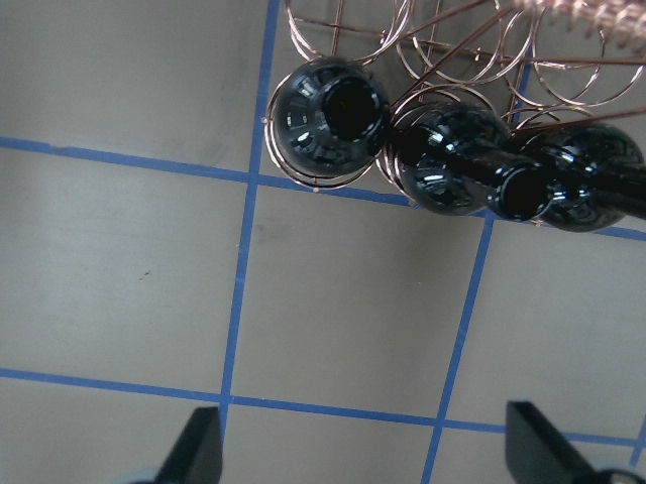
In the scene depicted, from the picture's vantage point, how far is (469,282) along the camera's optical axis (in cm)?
47.9

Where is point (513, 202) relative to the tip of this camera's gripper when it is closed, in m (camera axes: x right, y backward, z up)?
(0.071, -0.045, 0.075)

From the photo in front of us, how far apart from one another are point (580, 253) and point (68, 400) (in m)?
0.555

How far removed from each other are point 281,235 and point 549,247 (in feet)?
0.886

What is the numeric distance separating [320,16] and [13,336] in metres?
0.436

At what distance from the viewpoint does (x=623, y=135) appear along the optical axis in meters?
0.287

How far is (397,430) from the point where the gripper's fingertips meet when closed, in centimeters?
39.2

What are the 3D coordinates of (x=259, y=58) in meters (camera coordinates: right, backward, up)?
(-0.059, -0.422, 0.165)

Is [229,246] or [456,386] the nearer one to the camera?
[229,246]

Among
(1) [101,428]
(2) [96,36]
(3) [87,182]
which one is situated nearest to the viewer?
(2) [96,36]

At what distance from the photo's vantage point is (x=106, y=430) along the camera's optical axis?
505 millimetres

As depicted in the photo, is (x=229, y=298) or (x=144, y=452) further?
(x=144, y=452)

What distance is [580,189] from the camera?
0.919ft

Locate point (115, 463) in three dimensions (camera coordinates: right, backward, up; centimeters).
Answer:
(-23.1, -51.5, -24.4)

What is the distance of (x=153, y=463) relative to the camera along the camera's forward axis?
0.517 m

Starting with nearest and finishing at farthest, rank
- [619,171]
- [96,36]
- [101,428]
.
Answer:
[619,171] < [96,36] < [101,428]

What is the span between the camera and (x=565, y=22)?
42.4 cm

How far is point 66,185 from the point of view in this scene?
0.443m

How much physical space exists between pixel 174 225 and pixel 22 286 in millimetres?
166

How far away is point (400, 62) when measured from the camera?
0.428m

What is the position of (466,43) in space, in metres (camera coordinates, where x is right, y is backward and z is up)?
(0.128, -0.426, 0.180)

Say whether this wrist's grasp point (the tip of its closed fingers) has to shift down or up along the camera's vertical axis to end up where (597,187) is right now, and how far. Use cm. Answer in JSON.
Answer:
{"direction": "up", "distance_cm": 8.9}

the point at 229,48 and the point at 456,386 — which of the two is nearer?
the point at 229,48

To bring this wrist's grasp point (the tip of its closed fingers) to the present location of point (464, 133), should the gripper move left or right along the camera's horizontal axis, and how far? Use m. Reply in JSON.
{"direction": "right", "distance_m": 0.070}

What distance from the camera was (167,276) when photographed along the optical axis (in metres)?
0.467

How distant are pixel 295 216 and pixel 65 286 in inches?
9.45

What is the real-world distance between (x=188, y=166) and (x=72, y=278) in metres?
0.164
